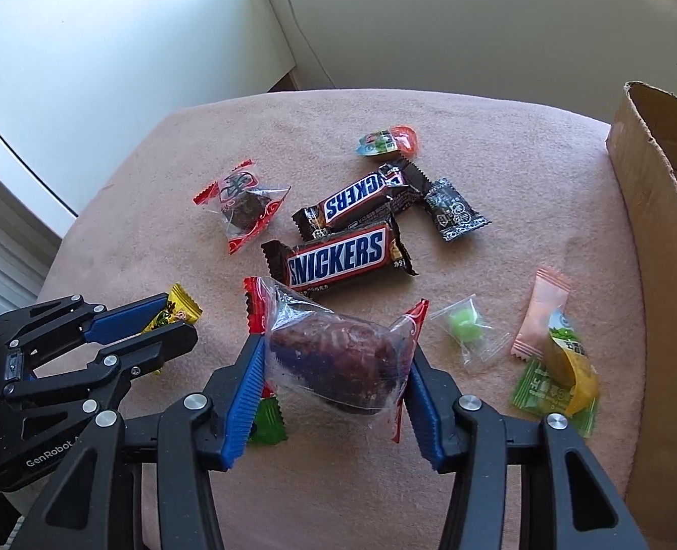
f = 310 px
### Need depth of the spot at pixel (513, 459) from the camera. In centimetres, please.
Approximately 6.3 centimetres.

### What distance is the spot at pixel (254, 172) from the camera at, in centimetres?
Close to 23.7 centimetres.

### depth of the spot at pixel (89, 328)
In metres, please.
Roughly 0.131 metres.

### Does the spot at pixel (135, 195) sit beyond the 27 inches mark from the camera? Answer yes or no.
no

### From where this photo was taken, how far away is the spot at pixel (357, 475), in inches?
It's about 4.6 inches away.

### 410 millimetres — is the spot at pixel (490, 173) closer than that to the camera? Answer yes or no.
yes

